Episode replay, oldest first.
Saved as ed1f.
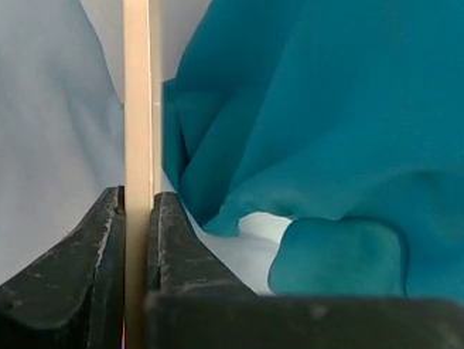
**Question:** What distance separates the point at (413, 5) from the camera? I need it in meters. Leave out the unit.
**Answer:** 0.190

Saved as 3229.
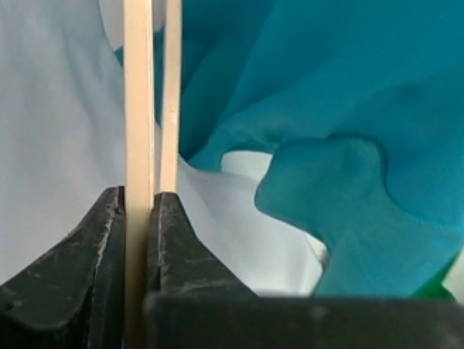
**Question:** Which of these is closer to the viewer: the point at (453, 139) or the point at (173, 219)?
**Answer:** point at (173, 219)

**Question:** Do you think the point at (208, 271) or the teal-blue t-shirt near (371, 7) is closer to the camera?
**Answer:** point at (208, 271)

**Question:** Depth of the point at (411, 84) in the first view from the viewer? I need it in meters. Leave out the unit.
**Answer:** 0.201

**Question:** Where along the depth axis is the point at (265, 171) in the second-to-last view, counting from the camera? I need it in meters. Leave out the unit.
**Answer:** 0.332

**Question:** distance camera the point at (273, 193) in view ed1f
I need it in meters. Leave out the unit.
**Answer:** 0.327

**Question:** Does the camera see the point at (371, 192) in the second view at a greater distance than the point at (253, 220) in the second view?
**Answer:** no

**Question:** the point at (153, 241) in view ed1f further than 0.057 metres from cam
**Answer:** yes

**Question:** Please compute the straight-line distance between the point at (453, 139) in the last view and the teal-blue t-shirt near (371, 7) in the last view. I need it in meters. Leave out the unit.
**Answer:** 0.064

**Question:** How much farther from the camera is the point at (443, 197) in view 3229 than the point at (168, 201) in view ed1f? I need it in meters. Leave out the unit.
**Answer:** 0.103

